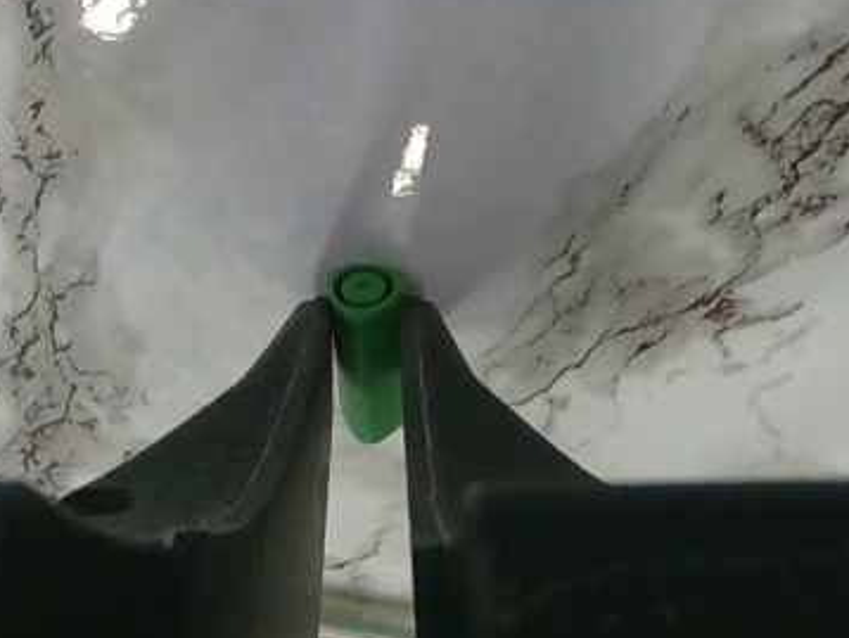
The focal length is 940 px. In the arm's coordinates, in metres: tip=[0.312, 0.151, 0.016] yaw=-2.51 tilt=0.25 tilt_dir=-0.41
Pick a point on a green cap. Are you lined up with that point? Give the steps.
Green cap: pixel (366, 292)
Spot straight below the gripper: (369, 325)
Gap right in the image ≈ 0.000 m
Gap up in the image ≈ 0.007 m
Image right, in the arm's axes = (cos(yaw), sin(yaw)) = (cos(-2.51), sin(-2.51)) = (-0.807, -0.590)
Image up, in the arm's axes = (-sin(yaw), cos(yaw)) = (0.590, -0.807)
Move = gap right × image right + gap up × image up = 0.000 × (-0.807, -0.590) + 0.007 × (0.590, -0.807) = (0.004, -0.006) m
Target = tip + move = (0.312, 0.151) + (0.004, -0.006) = (0.316, 0.145) m
Length of the move = √(0.004² + (-0.006)²) = 0.007 m
Lined up (within 0.02 m)? 0.007 < 0.02, so yes
